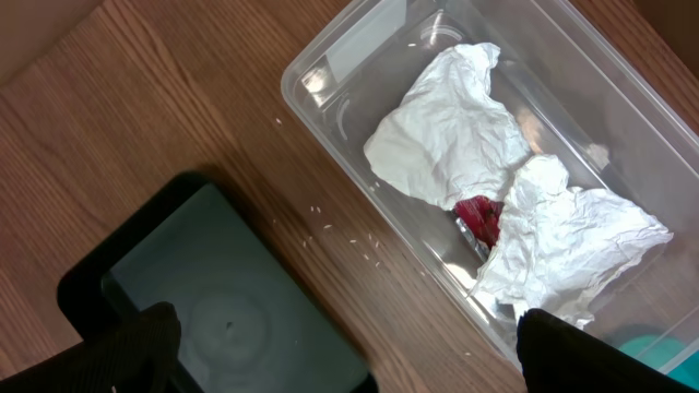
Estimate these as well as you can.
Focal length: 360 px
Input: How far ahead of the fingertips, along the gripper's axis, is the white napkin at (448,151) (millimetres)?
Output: 221
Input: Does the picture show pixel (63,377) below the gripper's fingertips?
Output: yes
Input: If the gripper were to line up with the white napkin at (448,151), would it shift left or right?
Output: right
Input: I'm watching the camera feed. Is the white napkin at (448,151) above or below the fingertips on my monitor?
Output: above
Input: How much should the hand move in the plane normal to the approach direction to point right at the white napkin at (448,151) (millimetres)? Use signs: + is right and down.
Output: (84, 26)
